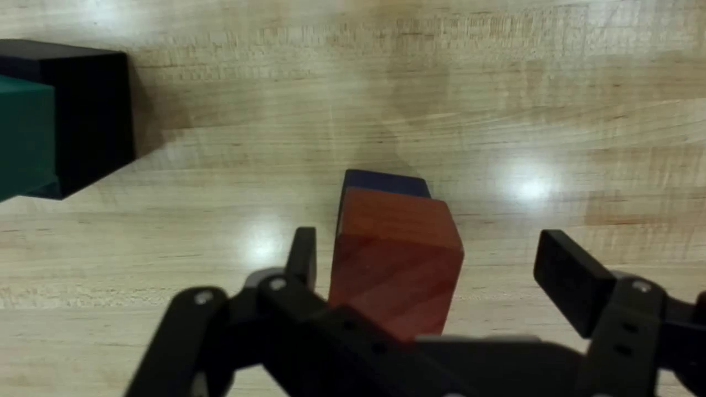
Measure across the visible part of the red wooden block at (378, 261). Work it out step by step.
Physical span ~ 5.0 cm
Edge pixels: (333, 254), (457, 276)
Span in the image = sqrt((457 - 333)**2 + (276 - 254)**2) = 126 px
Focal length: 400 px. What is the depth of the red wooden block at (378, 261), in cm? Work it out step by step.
Depth = focal length * physical span / span in the image = 400 * 5.0 / 126 = 15.9 cm
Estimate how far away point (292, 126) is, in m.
0.24
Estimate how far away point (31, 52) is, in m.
0.19
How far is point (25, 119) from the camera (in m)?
0.17
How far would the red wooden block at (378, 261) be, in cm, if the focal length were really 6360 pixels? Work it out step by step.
Depth = focal length * physical span / span in the image = 6360 * 5.0 / 126 = 252.4 cm
